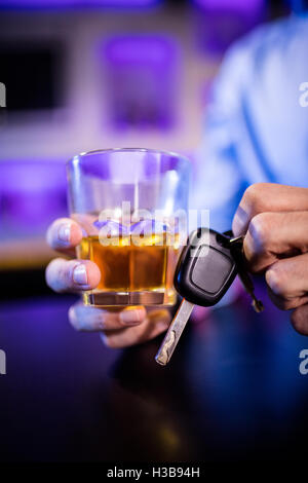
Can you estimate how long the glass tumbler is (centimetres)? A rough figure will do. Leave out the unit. 9
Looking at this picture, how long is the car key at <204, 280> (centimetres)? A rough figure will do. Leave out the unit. 8
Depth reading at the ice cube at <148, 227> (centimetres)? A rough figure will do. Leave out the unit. 29
